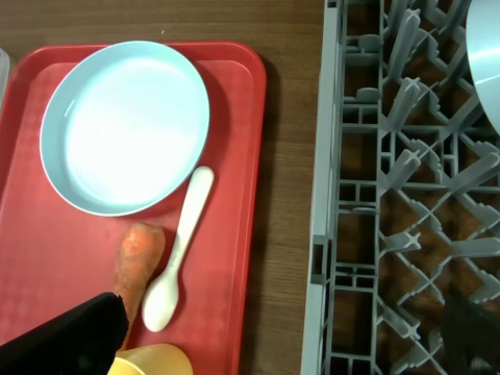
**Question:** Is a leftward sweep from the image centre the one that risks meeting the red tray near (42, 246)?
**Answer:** yes

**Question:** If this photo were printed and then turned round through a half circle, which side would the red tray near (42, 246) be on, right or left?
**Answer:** right

